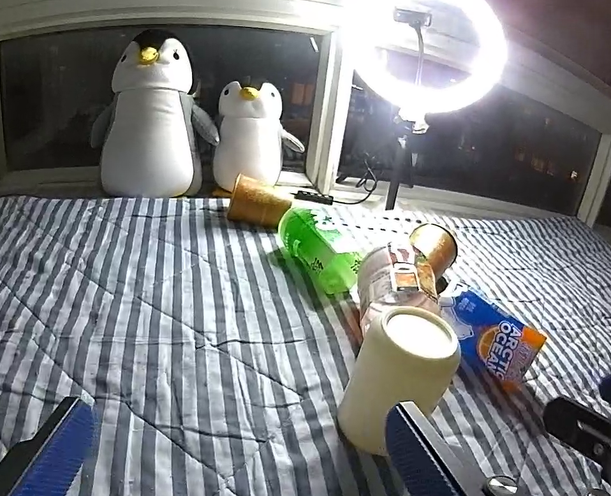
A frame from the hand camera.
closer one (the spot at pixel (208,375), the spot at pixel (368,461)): the spot at pixel (368,461)
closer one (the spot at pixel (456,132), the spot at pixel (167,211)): the spot at pixel (167,211)
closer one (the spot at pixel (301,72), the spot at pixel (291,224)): the spot at pixel (291,224)
